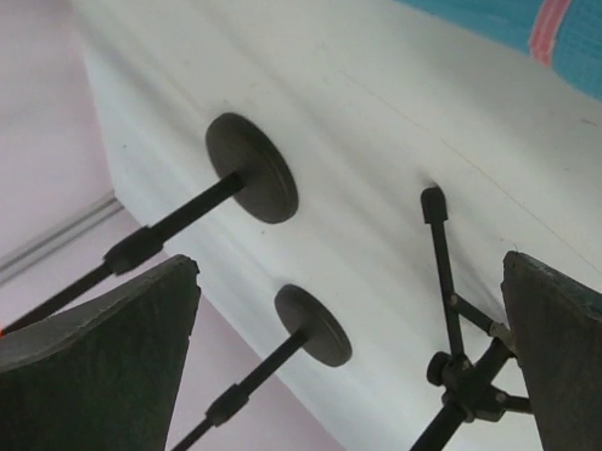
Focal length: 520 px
Camera-to-spot at (141, 136) range?
Answer:
26.3 inches
Camera-to-spot at (37, 261) range?
Answer:
37.0 inches
Camera-to-spot at (141, 243) range?
Answer:
16.5 inches
Camera-to-spot at (538, 274) range?
Answer:
4.7 inches
